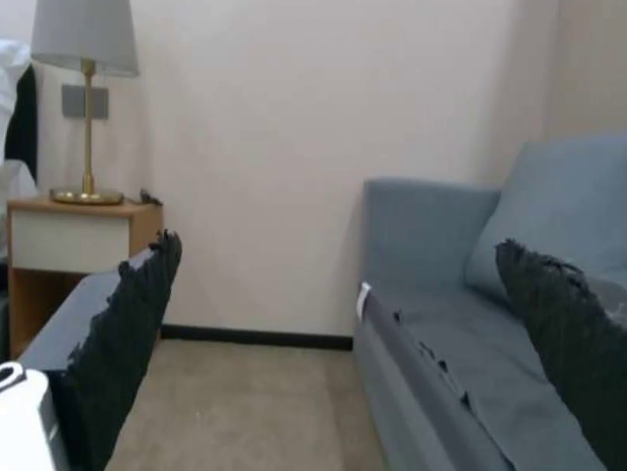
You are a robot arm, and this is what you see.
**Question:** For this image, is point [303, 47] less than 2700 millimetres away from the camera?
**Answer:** Yes.

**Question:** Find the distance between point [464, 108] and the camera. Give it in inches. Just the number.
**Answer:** 63.1

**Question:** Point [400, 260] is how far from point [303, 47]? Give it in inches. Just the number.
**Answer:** 29.3

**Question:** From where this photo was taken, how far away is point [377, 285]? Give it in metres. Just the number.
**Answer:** 1.328

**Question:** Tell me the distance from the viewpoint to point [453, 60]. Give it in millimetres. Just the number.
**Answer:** 1581

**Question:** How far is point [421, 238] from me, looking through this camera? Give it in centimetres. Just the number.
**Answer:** 145.8

